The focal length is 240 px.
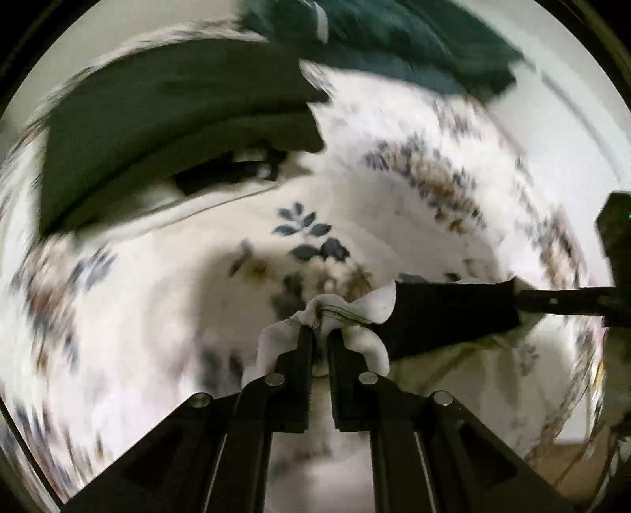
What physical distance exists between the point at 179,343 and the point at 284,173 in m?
0.21

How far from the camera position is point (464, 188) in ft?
1.05

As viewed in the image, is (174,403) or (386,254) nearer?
(174,403)

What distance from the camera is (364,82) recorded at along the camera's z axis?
38.2 cm

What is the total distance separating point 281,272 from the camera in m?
0.21

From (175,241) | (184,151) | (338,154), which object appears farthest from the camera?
(338,154)

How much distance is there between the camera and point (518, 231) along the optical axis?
0.32 metres

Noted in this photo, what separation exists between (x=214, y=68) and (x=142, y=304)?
0.22 meters

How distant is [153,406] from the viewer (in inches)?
5.46

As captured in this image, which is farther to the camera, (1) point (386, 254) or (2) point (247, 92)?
(1) point (386, 254)

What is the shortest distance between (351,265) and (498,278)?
0.745ft

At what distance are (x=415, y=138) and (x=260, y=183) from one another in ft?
0.91

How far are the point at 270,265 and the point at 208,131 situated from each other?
12.7 cm

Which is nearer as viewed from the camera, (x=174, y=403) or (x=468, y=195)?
(x=174, y=403)

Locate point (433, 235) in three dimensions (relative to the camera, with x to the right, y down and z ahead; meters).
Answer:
(0.142, -0.033, 0.268)

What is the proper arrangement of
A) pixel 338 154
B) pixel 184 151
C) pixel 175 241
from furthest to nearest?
pixel 338 154, pixel 175 241, pixel 184 151

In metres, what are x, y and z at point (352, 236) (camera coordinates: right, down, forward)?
(0.036, -0.028, 0.243)

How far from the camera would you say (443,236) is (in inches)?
10.68

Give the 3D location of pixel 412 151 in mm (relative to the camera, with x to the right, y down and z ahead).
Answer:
(146, -171, 320)

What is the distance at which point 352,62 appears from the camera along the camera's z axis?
1.282 ft

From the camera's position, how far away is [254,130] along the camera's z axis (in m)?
0.15

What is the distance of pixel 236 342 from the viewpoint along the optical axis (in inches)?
7.15

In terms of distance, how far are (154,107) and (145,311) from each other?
0.17 m
